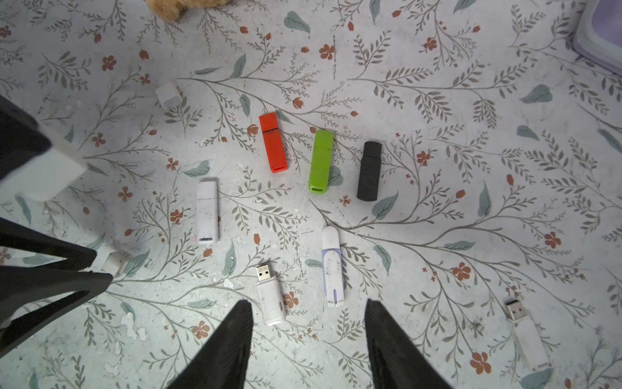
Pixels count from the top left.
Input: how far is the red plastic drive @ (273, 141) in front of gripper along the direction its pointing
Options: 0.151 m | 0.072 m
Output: 0.151 m
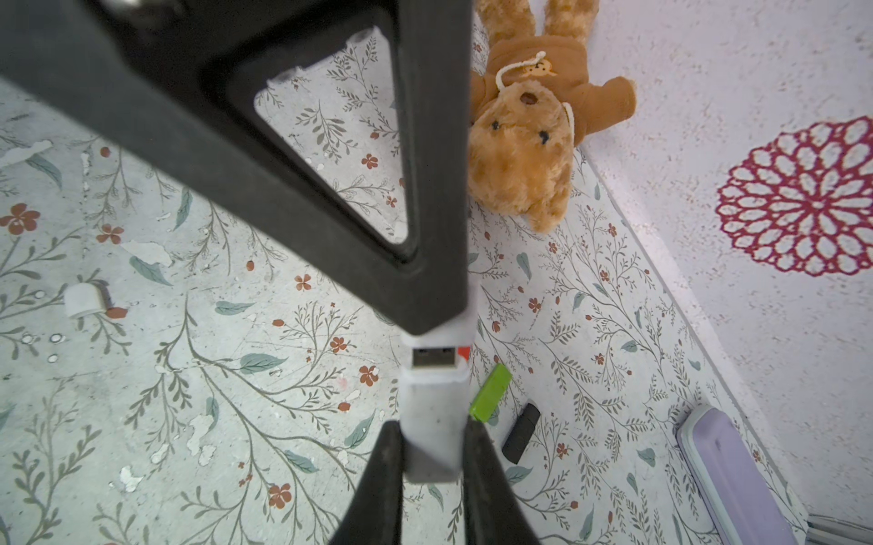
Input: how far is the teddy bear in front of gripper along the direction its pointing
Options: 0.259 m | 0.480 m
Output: 0.259 m
